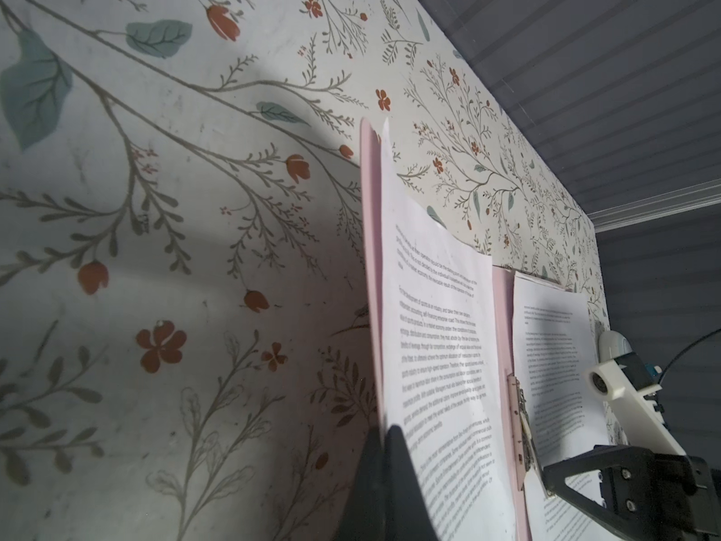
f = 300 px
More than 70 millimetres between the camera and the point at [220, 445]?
yes
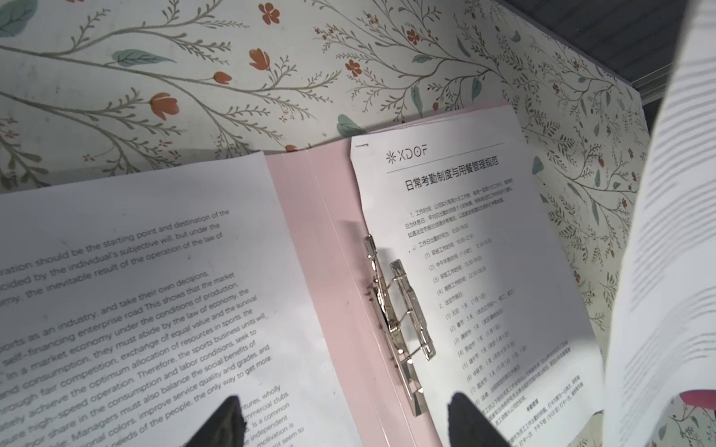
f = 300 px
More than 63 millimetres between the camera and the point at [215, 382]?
yes
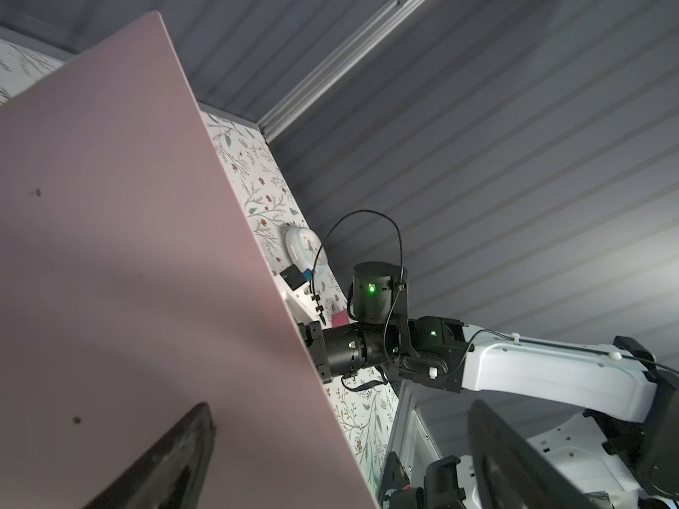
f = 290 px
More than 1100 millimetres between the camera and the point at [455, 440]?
no
